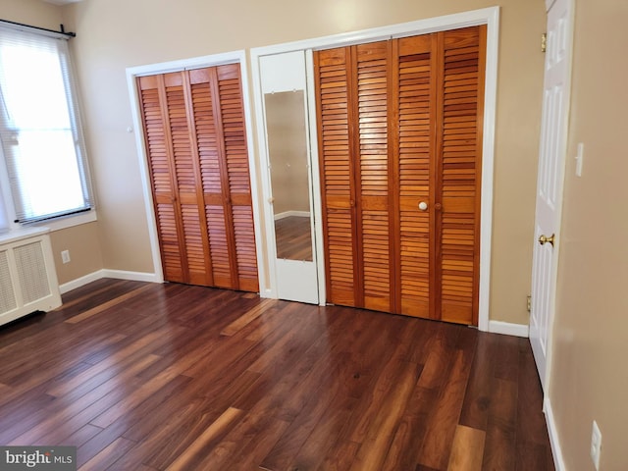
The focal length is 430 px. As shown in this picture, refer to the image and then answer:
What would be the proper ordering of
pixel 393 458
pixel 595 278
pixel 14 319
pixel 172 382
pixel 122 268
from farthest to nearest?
pixel 122 268 > pixel 14 319 > pixel 172 382 > pixel 393 458 > pixel 595 278

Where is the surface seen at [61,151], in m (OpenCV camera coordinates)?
(-2.45, -0.81, 4.20)

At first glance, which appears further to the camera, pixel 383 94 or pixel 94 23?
pixel 94 23

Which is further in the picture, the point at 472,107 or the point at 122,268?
the point at 122,268

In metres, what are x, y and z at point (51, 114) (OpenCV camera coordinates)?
(-2.49, -1.15, 4.11)

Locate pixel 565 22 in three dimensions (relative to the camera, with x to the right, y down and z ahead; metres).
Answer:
(1.13, -0.96, 1.95)

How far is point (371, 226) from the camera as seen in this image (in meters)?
3.34

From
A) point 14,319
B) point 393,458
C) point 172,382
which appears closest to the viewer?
point 393,458

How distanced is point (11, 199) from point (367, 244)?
311 cm

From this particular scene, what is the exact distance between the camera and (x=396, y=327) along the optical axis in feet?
10.4

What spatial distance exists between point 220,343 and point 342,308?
1038mm

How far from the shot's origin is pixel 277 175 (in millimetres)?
3605

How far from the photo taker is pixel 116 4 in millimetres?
3906

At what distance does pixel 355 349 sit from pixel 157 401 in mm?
1260

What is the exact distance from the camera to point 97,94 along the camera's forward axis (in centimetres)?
426

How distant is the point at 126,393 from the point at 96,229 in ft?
8.54

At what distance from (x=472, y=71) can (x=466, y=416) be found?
2077 millimetres

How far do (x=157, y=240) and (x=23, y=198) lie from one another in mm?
1199

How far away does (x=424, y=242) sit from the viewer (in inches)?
124

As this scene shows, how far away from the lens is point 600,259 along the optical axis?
1.38 meters

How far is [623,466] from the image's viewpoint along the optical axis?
1.10 meters

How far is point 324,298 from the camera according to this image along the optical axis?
364cm

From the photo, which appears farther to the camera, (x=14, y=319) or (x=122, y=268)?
(x=122, y=268)
